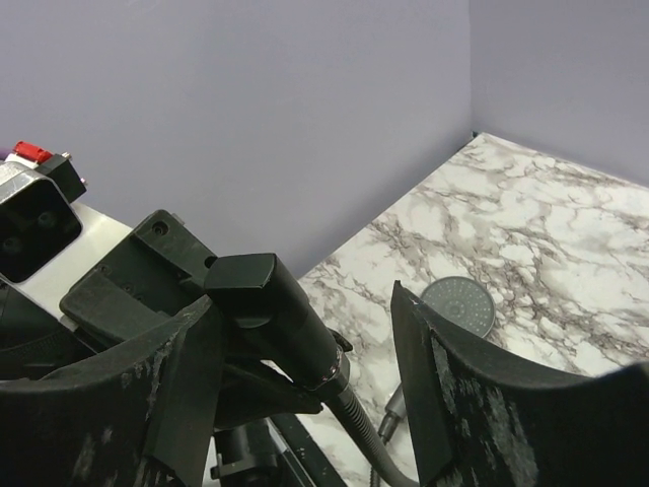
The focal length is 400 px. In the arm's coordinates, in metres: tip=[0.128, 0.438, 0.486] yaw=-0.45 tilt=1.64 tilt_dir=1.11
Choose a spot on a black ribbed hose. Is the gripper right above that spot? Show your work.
Black ribbed hose: at (346, 406)
Spot straight below the gripper: (332, 340)
Offset right in the image ≈ -0.001 m
Offset up in the image ≈ -0.016 m
Image right, in the arm's axes = (cos(yaw), sin(yaw)) = (cos(-0.45), sin(-0.45)) = (0.900, -0.435)
Image up, in the arm's axes = (-sin(yaw), cos(yaw)) = (0.435, 0.900)
Move = offset right * image right + offset up * image up = -0.001 * (0.900, -0.435) + (-0.016) * (0.435, 0.900) = (-0.008, -0.014) m
New position = tip + move = (0.128, 0.438) + (-0.008, -0.014) = (0.120, 0.424) m
Distance to move = sqrt((-0.008)^2 + (-0.014)^2) = 0.016 m
Lined up (within 0.02 m)? 0.016 < 0.02, so yes
